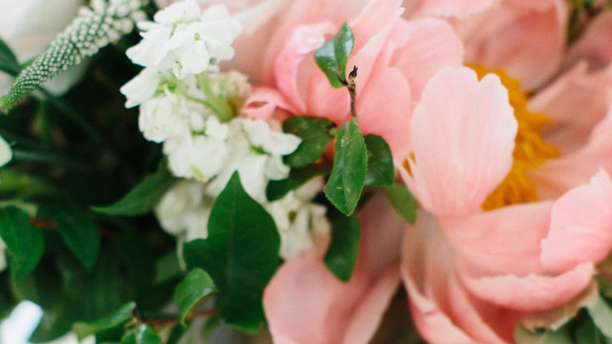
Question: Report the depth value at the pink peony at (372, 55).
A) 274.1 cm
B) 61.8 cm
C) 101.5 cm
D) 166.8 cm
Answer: B) 61.8 cm

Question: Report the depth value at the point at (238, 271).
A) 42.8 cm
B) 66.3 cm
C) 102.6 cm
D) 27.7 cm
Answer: B) 66.3 cm

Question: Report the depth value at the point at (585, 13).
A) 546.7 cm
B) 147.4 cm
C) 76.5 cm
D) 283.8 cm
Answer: C) 76.5 cm

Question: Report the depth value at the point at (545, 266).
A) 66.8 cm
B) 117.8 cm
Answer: A) 66.8 cm

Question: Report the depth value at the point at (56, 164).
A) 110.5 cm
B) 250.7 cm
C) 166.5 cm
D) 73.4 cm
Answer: D) 73.4 cm

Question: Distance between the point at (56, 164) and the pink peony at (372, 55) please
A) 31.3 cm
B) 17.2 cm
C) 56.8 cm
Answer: B) 17.2 cm

